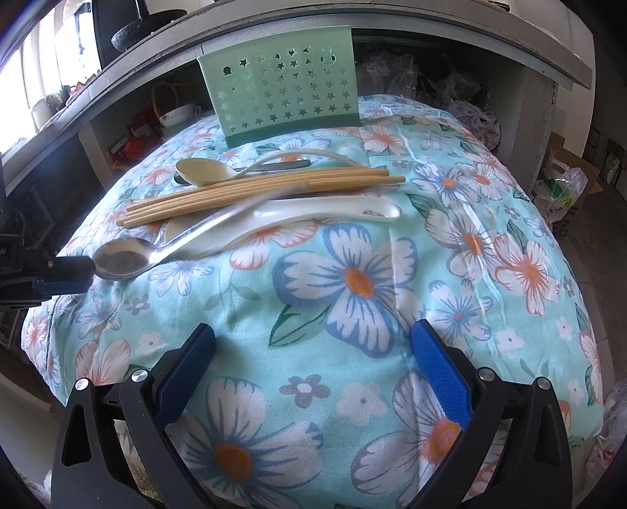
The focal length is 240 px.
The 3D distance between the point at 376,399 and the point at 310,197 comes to five inches.
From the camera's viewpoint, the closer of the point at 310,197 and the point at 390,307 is the point at 390,307.
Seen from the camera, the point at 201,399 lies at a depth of three inches.
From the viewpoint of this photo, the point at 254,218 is six inches away.
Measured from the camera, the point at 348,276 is five inches away.
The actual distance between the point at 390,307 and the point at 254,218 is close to four inches.
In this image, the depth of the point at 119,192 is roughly nine inches.
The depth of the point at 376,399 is three inches.
